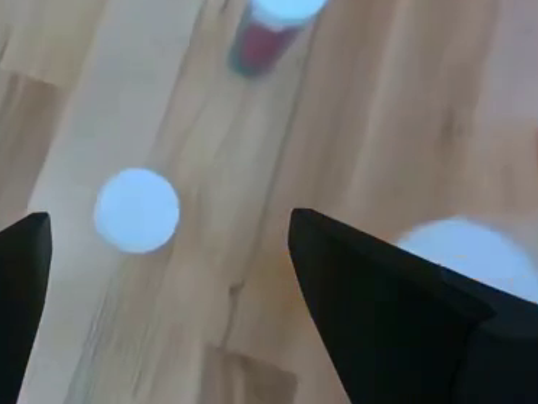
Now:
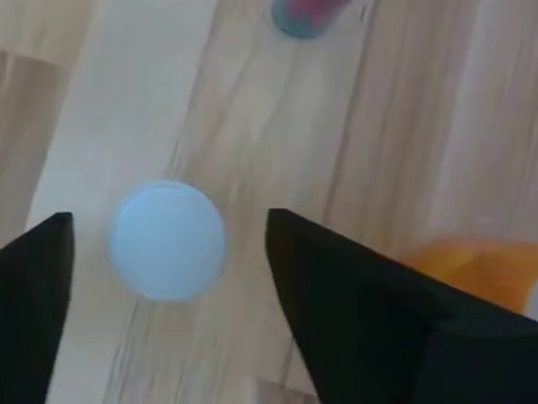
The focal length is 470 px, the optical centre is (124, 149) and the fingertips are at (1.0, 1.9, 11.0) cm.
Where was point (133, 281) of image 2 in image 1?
[114, 235]
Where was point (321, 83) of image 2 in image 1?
[264, 112]
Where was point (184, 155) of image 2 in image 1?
[155, 160]
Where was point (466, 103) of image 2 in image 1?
[372, 132]
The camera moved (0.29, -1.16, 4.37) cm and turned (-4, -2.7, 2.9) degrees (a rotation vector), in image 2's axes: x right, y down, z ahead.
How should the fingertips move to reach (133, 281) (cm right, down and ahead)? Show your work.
Same point in image 1: (114, 235)
Lens distortion: small
Corrected for the turn = (114, 235) rotated by (4, 2.7, -2.9) degrees = (140, 201)
Shift in y = 201 − 281 = -80 px
Pixels from centre = 201 − 149 = 52 px
Depth = (focal length × move down − pixels from centre × move ahead) ÷ shift = (470 × (-1.16) − 52 × 4.37) ÷ (-80) = (-545.2 − 227.24) ÷ (-80) = -772.44 ÷ (-80) = 9.7 cm
Right of the camera = (x − centre x) × depth ÷ focal length = (133 − 124) × 9.7 ÷ 470 = 0.2 cm
Down from the camera = (y − centre y) × depth ÷ focal length = (281 − 149) × 9.7 ÷ 470 = 2.7 cm
From the fingertips = (right, down, depth) − fingertips = (0.2, 2.7, 9.7) − (1.0, 1.9, 11.0) = (-0.8, 0.8, -1.3) cm
Is that point where the fingertips would close? yes
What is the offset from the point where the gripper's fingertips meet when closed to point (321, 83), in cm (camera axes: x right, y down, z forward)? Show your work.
Same point in image 1: (264, 112)
Lens distortion: small
Corrected for the turn = (264, 112) rotated by (4, 2.7, -2.9) degrees = (287, 70)
Shift in x = 287 − 321 = -34 px
Pixels from centre = 287 − 124 = 163 px
Depth = (focal length × move right − pixels from centre × move ahead) ÷ shift = (470 × 0.29 − 163 × 4.37) ÷ (-34) = (136.3 − 712.31) ÷ (-34) = -576.01 ÷ (-34) = 16.9 cm
Right of the camera = (x − centre x) × depth ÷ focal length = (321 − 124) × 16.9 ÷ 470 = 7.1 cm
Down from the camera = (y − centre y) × depth ÷ focal length = (83 − 149) × 16.9 ÷ 470 = -2.4 cm
From the fingertips = (right, down, depth) − fingertips = (7.1, -2.4, 16.9) − (1.0, 1.9, 11.0) = (6.1, -4.3, 5.9) cm
Is that point where the fingertips would close? no
